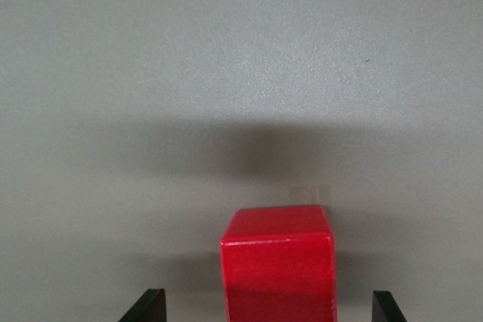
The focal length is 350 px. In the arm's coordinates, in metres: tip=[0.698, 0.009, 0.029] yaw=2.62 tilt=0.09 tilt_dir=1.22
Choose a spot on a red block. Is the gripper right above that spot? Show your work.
Red block: at (278, 261)
Where the gripper would land: (270, 298)
Gap right in the picture ≈ 0.005 m
Gap up in the picture ≈ 0.021 m
Picture right, in the arm's axes = (cos(yaw), sin(yaw)) = (cos(2.62), sin(2.62)) = (-0.867, 0.498)
Picture up, in the arm's axes = (-sin(yaw), cos(yaw)) = (-0.498, -0.867)
Move = gap right × picture right + gap up × picture up = 0.005 × (-0.867, 0.498) + 0.021 × (-0.498, -0.867) = (-0.015, -0.016) m
Goal = tip + move = (0.698, 0.009) + (-0.015, -0.016) = (0.683, -0.007) m
Length of the move = √((-0.015)² + (-0.016)²) = 0.022 m
Lined up (within 0.02 m)? 0.022 ≥ 0.02, so no
